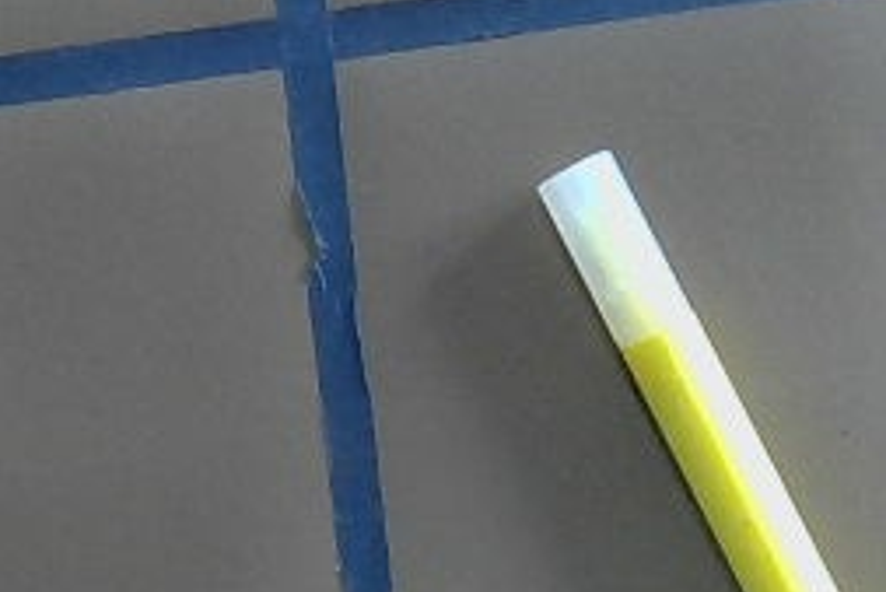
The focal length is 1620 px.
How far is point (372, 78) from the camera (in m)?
0.321
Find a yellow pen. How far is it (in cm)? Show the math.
Position in the image: (726, 481)
Edge pixels: (690, 499), (768, 459)
Span in the image = √((768 − 690)² + (499 − 459)²) = 88 px
Real span ≈ 1.6 cm
Depth = focal length × real span / span in the image = 1620 × 1.6 / 88 = 29.5 cm
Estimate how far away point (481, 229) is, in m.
0.320
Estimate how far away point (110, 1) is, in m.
0.325
